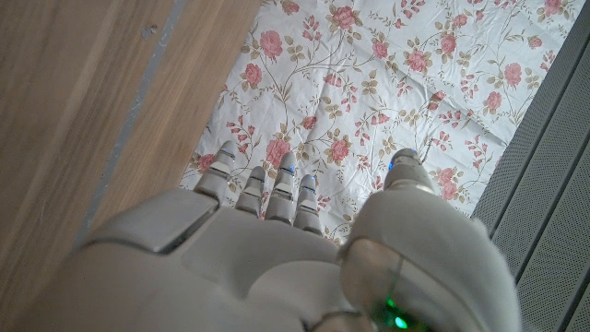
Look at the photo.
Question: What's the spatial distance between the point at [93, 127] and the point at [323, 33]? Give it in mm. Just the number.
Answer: 541

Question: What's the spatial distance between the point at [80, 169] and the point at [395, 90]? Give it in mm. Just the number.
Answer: 694

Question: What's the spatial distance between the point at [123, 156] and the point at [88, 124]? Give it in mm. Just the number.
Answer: 83

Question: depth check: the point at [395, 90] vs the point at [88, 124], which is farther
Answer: point at [395, 90]

